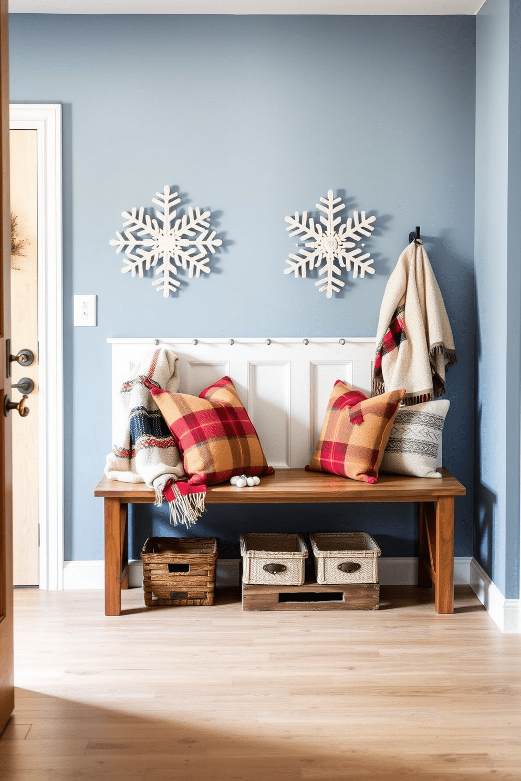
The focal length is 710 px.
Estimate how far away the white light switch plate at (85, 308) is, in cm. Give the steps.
Edges: (85, 294), (85, 326)
Actual size ≈ 13.5 cm
Size in the image = 326 - 294 = 32 px
Depth = focal length * actual size / size in the image = 710 * 13.5 / 32 = 299.5 cm
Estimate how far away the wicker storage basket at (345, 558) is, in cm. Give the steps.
Edges: (312, 552), (381, 552)
Actual size ≈ 26.7 cm
Size in the image = 381 - 312 = 69 px
Depth = focal length * actual size / size in the image = 710 * 26.7 / 69 = 274.7 cm
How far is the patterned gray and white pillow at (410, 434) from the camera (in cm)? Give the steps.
Edges: (427, 401), (418, 476)
Actual size ≈ 30.7 cm
Size in the image = sqrt((427 - 418)^2 + (476 - 401)^2) = 76 px
Depth = focal length * actual size / size in the image = 710 * 30.7 / 76 = 286.8 cm
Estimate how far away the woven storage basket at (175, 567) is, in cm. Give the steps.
Edges: (143, 571), (215, 571)
Actual size ≈ 28.9 cm
Size in the image = 215 - 143 = 72 px
Depth = focal length * actual size / size in the image = 710 * 28.9 / 72 = 285.0 cm
